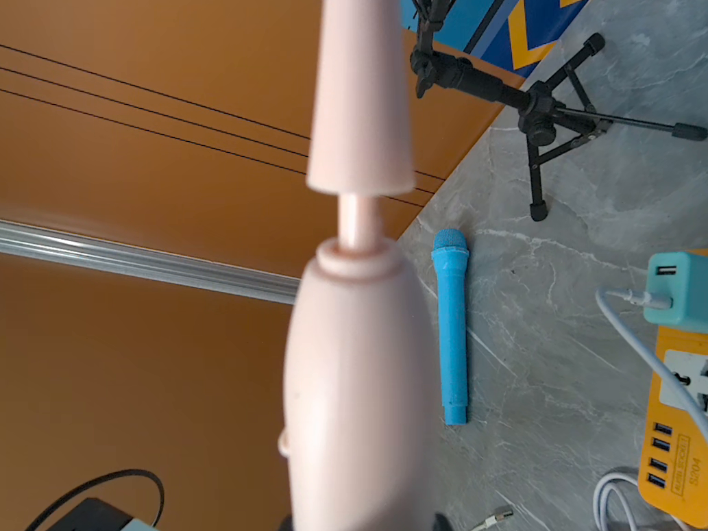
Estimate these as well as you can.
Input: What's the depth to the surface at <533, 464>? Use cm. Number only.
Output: 43.5
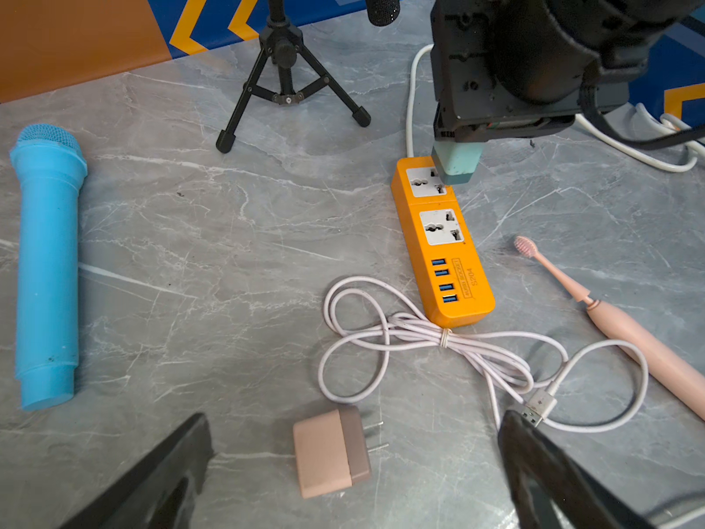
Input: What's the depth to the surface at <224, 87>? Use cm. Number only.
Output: 37.4
